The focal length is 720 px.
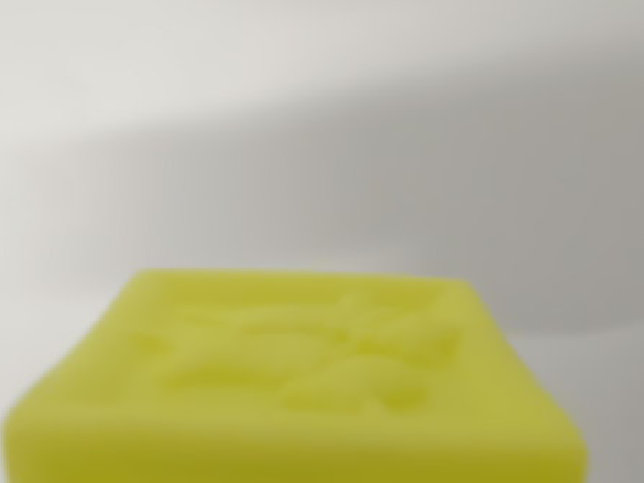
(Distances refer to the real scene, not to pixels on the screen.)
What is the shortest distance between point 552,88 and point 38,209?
0.136m

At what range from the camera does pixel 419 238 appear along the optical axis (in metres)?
0.195

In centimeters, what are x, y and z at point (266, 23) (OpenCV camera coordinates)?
(-1.4, -5.3, 18.0)

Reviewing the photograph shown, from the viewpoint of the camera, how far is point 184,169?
0.620 feet

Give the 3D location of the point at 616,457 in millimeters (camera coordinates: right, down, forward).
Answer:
(86, 63, 212)

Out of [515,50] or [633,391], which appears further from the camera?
[633,391]

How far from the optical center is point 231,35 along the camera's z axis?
18.1cm

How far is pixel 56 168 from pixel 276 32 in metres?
0.066

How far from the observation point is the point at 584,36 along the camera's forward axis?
0.182 m

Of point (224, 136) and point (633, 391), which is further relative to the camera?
point (633, 391)

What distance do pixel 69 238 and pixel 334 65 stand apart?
83 mm

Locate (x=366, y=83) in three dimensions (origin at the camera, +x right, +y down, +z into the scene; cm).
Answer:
(1.1, -3.9, 18.4)

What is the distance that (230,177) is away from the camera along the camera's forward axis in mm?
190

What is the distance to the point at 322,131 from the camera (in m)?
0.187

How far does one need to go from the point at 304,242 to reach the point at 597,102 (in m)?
0.081

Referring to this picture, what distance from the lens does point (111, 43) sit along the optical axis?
181 mm

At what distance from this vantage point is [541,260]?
197 millimetres

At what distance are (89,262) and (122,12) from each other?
0.214 ft

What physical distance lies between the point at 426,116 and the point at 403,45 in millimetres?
18

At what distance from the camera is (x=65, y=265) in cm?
19.5

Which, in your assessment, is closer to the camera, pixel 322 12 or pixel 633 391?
pixel 322 12
